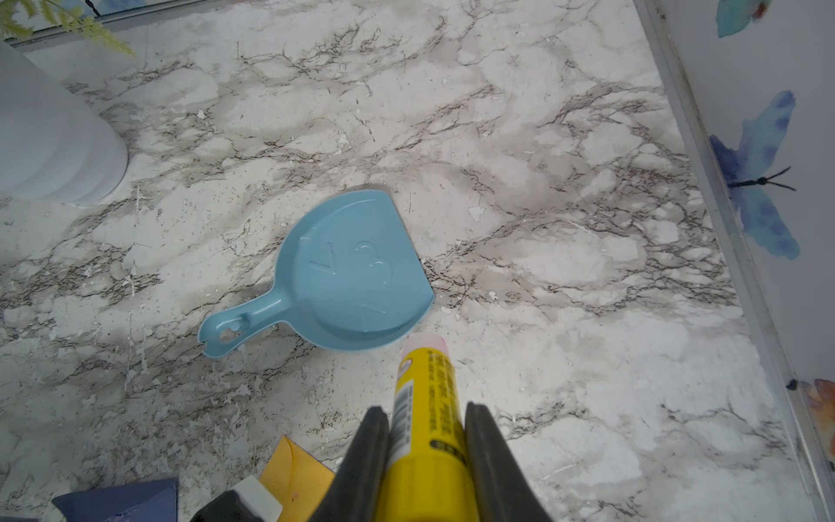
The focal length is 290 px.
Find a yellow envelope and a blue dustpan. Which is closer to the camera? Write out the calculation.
Yellow envelope: pixel (297, 477), depth ≈ 25.9 cm
Blue dustpan: pixel (352, 294), depth ≈ 28.9 cm
Compare the depths: 25.9 < 28.9
Closer: yellow envelope
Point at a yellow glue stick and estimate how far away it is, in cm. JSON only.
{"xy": [427, 492], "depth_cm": 5.9}
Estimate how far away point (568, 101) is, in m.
0.311
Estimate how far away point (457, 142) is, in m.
0.313
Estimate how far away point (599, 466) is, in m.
0.244
